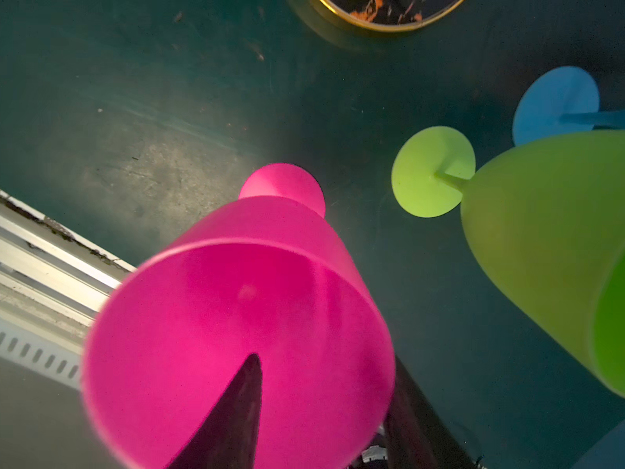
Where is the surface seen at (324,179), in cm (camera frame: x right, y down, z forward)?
(1.1, -4.5, 22.5)

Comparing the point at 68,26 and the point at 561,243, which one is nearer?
the point at 561,243

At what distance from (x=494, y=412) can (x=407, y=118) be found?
36.0 cm

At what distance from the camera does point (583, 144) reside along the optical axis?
0.092 metres

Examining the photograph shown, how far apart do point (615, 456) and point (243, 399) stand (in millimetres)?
610

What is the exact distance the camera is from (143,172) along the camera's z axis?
8.41 inches

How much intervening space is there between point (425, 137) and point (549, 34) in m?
0.119

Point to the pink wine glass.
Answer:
(247, 309)

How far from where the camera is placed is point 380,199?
0.235 metres

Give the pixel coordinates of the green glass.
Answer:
(588,251)

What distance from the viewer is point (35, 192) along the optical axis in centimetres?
21.4

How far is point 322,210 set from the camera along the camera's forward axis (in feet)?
0.764

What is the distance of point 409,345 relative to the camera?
29.8 centimetres

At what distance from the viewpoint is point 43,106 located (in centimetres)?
19.2

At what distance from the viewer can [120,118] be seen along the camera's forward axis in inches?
7.79

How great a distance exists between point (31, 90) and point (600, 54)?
17.56 inches

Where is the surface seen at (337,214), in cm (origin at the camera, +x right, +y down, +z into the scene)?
(2.3, -1.8, 23.8)

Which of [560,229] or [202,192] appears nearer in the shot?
[560,229]
